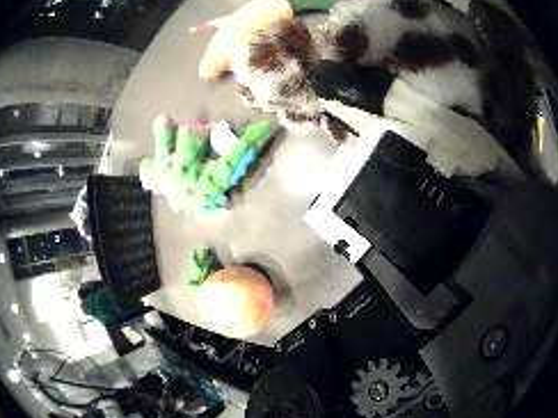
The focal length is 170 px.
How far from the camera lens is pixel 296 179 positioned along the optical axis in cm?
19.0

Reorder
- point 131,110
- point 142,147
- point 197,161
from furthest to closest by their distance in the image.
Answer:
point 131,110
point 142,147
point 197,161

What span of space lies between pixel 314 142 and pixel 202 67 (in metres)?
0.197

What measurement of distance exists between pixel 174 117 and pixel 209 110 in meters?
0.115

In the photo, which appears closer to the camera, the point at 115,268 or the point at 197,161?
the point at 197,161

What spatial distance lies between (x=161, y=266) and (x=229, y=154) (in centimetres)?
39.3

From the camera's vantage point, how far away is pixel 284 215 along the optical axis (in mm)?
202

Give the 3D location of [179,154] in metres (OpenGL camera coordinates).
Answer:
(-0.120, 0.067, -0.181)

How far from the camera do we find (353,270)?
0.558 ft

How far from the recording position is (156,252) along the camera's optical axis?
38.4 cm

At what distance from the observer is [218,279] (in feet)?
0.599

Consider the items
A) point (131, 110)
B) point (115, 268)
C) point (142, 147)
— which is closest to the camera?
point (115, 268)

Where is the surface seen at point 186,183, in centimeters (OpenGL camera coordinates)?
(-10.9, 3.0, -18.4)

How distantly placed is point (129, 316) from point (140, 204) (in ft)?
4.727

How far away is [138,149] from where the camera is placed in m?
0.391

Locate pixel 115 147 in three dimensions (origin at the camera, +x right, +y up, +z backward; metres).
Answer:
(-0.728, 0.277, -0.534)

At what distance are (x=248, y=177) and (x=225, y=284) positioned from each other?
0.136 m

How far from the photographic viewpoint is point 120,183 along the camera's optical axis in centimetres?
28.8

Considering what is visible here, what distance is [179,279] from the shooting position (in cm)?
34.0

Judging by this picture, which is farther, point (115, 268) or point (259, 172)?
point (115, 268)

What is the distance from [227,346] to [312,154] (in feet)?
1.503

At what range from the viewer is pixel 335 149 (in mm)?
167

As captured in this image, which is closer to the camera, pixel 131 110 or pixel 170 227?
pixel 170 227
